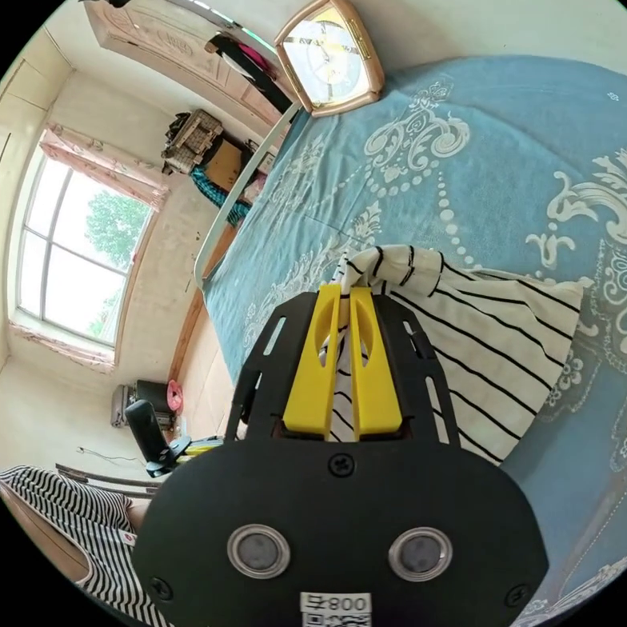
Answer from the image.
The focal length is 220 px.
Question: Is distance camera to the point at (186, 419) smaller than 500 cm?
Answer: yep

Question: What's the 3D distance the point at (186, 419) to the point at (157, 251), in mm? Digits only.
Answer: 2304

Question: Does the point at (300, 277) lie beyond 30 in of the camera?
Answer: nope

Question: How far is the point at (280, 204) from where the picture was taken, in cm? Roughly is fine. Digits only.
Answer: 63

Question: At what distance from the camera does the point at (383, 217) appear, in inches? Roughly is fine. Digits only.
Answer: 13

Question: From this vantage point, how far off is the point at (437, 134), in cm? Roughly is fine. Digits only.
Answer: 27

